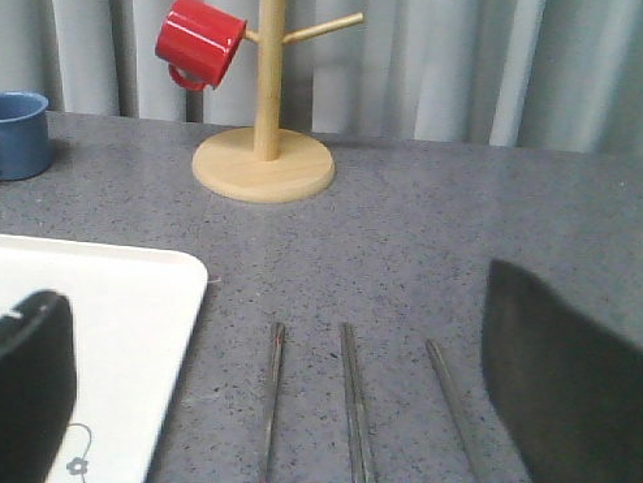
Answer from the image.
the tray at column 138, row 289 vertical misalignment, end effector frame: Down 195 mm.
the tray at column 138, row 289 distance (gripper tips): 390 mm.
